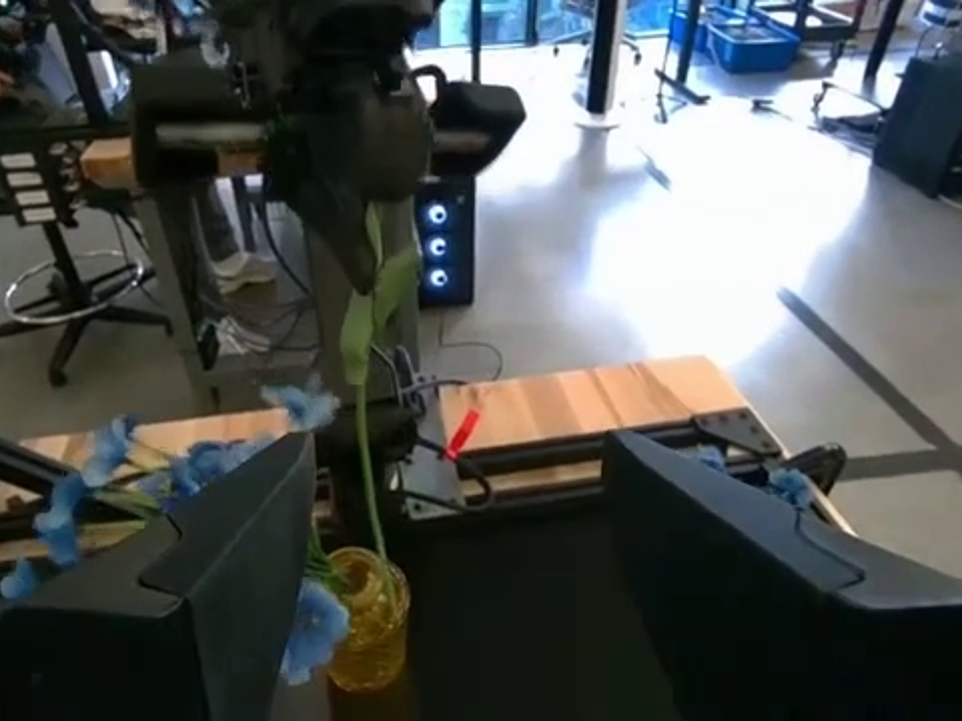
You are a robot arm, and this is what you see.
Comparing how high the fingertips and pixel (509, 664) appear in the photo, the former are higher.
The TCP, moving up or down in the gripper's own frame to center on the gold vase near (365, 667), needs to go 29.6 cm down.
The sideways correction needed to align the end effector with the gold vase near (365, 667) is 4.3 cm to the left.
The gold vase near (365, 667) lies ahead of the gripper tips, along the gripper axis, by 23.9 cm.
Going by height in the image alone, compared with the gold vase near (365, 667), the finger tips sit higher.
